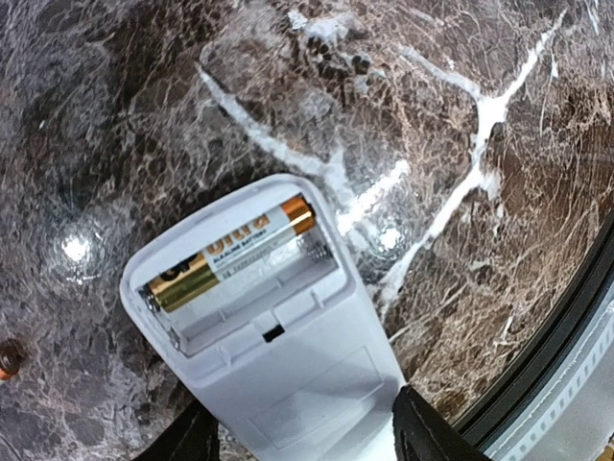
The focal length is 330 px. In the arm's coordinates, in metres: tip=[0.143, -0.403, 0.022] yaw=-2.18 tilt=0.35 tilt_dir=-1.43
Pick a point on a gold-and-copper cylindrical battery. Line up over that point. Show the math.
Gold-and-copper cylindrical battery: at (250, 242)
Spot straight below the gripper: (306, 406)
Error right in the image: about -0.013 m
Error up in the image: about 0.053 m
Image right, in the arm's axes = (cos(yaw), sin(yaw)) = (cos(-2.18), sin(-2.18)) = (-0.572, -0.820)
Image up, in the arm's axes = (-sin(yaw), cos(yaw)) = (0.820, -0.572)
Move = error right * image right + error up * image up = -0.013 * (-0.572, -0.820) + 0.053 * (0.820, -0.572) = (0.051, -0.020) m
Goal = tip + move = (0.143, -0.403) + (0.051, -0.020) = (0.194, -0.423) m
Length of the move = sqrt(0.051^2 + (-0.020)^2) = 0.055 m
Lined up before moving (within 0.02 m)? 0.055 >= 0.02, so no
